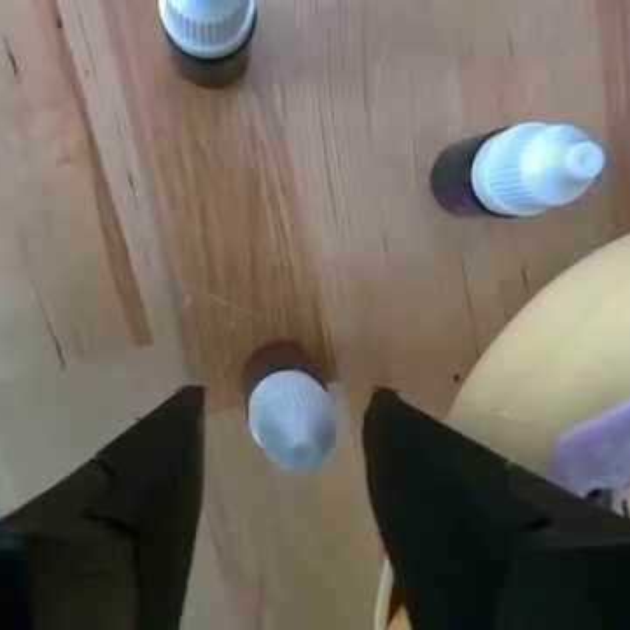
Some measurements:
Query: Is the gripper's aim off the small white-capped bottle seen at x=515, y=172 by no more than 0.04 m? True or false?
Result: False
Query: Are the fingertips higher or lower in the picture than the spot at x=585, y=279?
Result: Lower
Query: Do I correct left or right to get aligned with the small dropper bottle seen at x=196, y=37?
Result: Left
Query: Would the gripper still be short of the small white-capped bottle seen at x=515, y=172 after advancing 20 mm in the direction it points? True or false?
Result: False
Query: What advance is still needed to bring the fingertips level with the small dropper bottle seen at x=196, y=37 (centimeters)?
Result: 1.5 cm
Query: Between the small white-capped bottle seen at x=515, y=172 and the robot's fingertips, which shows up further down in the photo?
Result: The robot's fingertips
